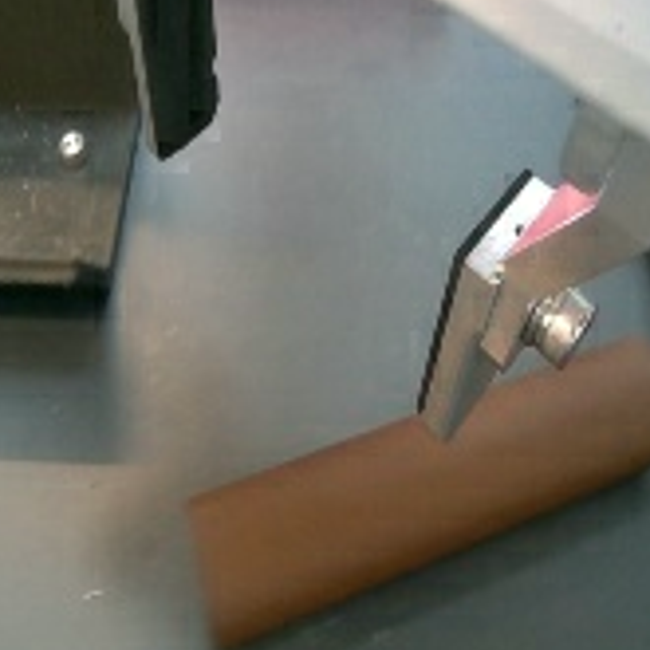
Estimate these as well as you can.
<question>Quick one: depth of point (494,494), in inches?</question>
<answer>6.8 inches, roughly.</answer>
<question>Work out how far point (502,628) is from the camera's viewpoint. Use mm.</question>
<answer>It's 177 millimeters away.</answer>
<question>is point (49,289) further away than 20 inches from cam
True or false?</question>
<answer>False</answer>
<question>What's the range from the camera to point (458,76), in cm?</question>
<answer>I'd say 30.3 centimeters.</answer>
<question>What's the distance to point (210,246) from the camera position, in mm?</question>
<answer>I'd estimate 237 millimeters.</answer>
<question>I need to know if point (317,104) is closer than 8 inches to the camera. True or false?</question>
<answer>False</answer>
